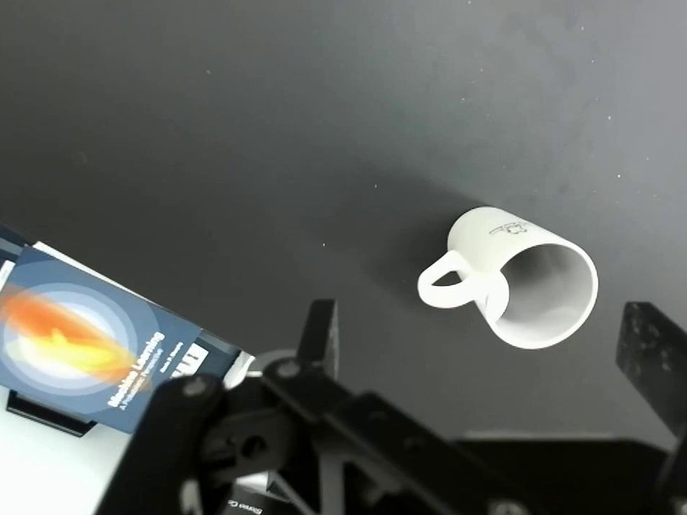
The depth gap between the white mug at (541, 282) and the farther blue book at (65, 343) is 29.4cm.
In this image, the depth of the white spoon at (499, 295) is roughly 36.2cm.
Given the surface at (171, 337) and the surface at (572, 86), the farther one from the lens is the surface at (171, 337).
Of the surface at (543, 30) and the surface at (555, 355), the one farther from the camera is the surface at (555, 355).
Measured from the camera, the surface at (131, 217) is 44.8cm away.
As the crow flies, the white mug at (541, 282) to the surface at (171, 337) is 51.5cm.
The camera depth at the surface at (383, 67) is 42.5cm.
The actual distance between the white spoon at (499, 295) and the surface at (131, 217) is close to 30.3cm.
